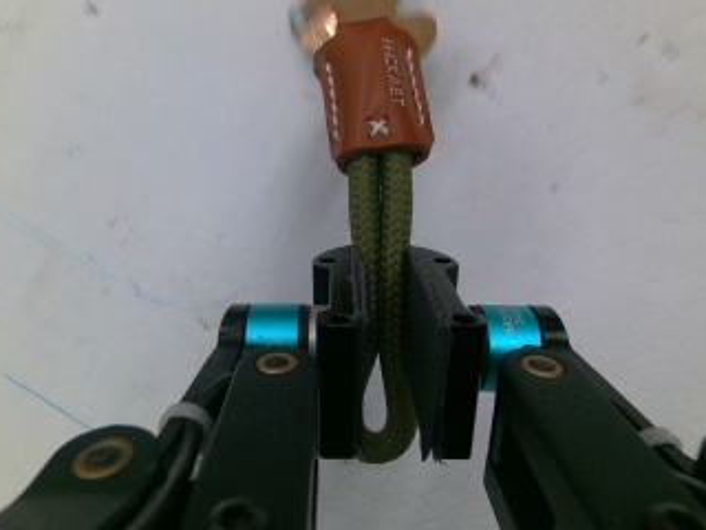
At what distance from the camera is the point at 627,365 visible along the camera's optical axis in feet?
0.481

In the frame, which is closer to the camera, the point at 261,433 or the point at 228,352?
the point at 261,433

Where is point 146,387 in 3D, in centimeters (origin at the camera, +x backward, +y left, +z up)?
(-17.1, 7.5, -4.4)

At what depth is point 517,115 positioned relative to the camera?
0.159 metres

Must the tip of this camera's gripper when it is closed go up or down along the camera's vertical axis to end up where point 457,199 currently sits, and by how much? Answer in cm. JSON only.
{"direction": "up", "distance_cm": 2.9}

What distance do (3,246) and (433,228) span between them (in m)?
0.169

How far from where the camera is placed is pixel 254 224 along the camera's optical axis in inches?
6.69

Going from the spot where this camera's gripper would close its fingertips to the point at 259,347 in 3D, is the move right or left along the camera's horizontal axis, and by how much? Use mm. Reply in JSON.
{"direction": "left", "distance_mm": 19}

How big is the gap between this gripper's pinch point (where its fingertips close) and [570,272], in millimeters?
73

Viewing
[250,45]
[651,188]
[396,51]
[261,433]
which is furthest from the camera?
[250,45]

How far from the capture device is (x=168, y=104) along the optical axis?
180 millimetres

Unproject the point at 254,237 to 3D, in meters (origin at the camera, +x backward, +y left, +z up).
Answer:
(-0.169, 0.035, 0.010)

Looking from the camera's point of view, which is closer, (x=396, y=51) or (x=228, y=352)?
(x=228, y=352)

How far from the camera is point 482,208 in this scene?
15.8cm

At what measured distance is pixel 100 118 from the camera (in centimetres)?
18.4

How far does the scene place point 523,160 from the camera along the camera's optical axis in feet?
0.516

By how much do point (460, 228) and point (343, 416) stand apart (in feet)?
0.321

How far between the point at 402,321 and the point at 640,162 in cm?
10.8

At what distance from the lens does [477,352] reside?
0.071 metres

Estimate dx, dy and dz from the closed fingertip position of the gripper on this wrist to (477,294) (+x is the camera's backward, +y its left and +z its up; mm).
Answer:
(-42, -34, -2)

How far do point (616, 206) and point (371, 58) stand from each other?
0.098m

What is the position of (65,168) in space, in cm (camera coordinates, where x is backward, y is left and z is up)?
(-18.5, 11.4, 3.8)

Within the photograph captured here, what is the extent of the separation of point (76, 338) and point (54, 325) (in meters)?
0.011

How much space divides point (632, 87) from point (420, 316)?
124 millimetres

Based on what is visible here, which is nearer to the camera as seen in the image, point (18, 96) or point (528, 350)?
point (528, 350)

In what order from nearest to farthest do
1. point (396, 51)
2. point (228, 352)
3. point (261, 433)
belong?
point (261, 433), point (228, 352), point (396, 51)

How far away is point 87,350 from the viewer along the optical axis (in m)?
0.176
